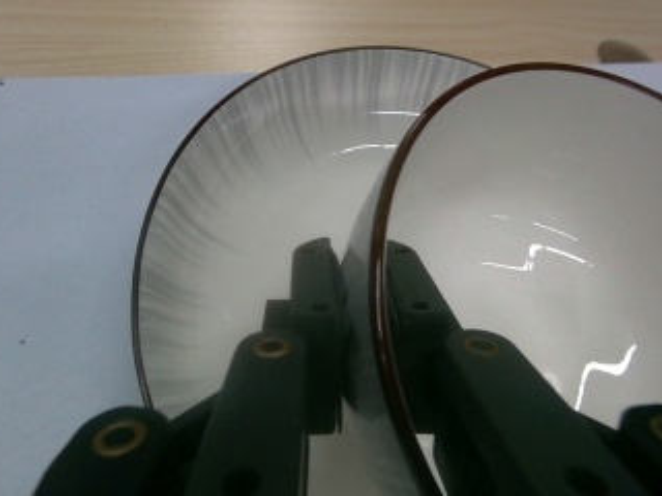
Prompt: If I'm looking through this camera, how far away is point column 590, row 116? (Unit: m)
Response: 0.100 meters

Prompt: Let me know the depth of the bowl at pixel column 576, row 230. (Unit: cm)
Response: 12.9 centimeters

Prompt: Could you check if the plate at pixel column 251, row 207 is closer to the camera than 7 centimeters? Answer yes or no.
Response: No

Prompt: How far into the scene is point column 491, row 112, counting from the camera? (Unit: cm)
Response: 9.7 centimeters

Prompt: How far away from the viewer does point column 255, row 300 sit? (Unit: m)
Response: 0.136 meters

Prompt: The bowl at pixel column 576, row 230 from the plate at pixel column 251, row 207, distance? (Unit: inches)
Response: 3.7 inches

